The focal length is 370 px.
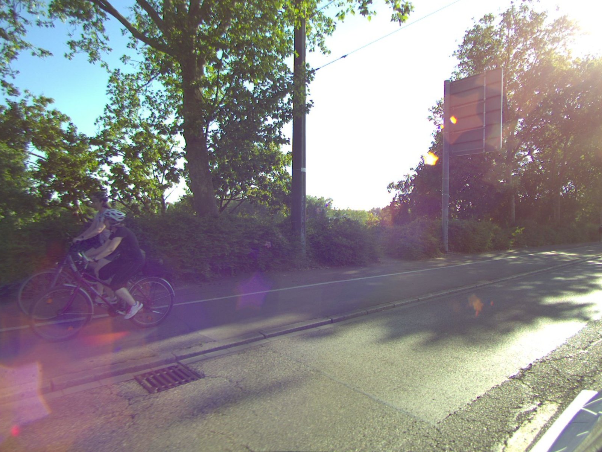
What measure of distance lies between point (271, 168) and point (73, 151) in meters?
8.06

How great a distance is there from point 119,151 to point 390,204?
57.7 feet

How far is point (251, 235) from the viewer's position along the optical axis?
9753mm

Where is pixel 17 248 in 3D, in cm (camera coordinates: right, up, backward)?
(-491, -38, -636)

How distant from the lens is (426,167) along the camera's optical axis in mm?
27758

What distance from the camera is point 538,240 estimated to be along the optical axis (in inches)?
1001

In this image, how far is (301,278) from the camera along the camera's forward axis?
29.7 ft

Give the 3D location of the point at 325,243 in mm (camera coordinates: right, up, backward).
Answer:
(797, -555, -12183)

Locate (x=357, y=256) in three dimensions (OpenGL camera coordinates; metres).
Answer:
(1.87, -0.96, -12.46)

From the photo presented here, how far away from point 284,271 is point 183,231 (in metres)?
2.90

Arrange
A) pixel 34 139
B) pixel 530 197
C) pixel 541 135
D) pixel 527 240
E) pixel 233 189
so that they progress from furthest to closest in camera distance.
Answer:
pixel 530 197
pixel 541 135
pixel 527 240
pixel 233 189
pixel 34 139

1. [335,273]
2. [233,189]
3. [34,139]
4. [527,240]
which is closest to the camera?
[335,273]

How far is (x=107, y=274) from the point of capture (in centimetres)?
489

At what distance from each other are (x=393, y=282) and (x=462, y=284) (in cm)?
163

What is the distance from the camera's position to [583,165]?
3688 centimetres

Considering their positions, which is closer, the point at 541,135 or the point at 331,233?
the point at 331,233

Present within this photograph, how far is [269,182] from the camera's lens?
18.6 meters

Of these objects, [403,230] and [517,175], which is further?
[517,175]

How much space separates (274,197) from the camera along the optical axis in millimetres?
15333

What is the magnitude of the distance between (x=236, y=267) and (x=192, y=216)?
1651mm

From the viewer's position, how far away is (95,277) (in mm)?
4633

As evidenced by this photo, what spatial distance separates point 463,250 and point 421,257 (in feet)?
13.2

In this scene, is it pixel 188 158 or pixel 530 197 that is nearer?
pixel 188 158
